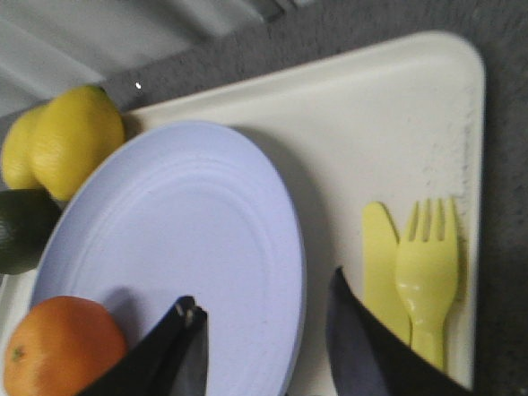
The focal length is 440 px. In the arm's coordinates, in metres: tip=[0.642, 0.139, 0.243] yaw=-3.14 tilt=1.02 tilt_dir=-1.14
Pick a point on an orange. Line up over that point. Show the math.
Orange: at (67, 340)
Spot straight below the gripper: (402, 376)
Gap right in the picture ≈ -0.157 m
Gap up in the picture ≈ 0.026 m
Picture right, in the arm's axes = (cos(yaw), sin(yaw)) = (cos(-3.14), sin(-3.14)) = (-1.000, -0.002)
Picture up, in the arm's axes = (-sin(yaw), cos(yaw)) = (0.002, -1.000)
Move = gap right * picture right + gap up * picture up = -0.157 * (-1.000, -0.002) + 0.026 * (0.002, -1.000) = (0.157, -0.026) m
Goal = tip + move = (0.642, 0.139) + (0.157, -0.026) = (0.799, 0.113) m
Length of the move = sqrt(0.157^2 + (-0.026)^2) = 0.159 m
Lined up to begin with (within 0.02 m)? 0.159 >= 0.02, so no
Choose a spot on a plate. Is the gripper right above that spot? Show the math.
Plate: at (187, 212)
Spot straight below the gripper: (402, 376)
Gap right in the picture ≈ -0.121 m
Gap up in the picture ≈ 0.113 m
Picture right, in the arm's axes = (cos(yaw), sin(yaw)) = (cos(-3.14), sin(-3.14)) = (-1.000, -0.002)
Picture up, in the arm's axes = (-sin(yaw), cos(yaw)) = (0.002, -1.000)
Move = gap right * picture right + gap up * picture up = -0.121 * (-1.000, -0.002) + 0.113 * (0.002, -1.000) = (0.121, -0.113) m
Goal = tip + move = (0.642, 0.139) + (0.121, -0.113) = (0.763, 0.026) m
Length of the move = sqrt(0.121^2 + (-0.113)^2) = 0.166 m
Lined up (within 0.02 m)? 0.166 >= 0.02, so no
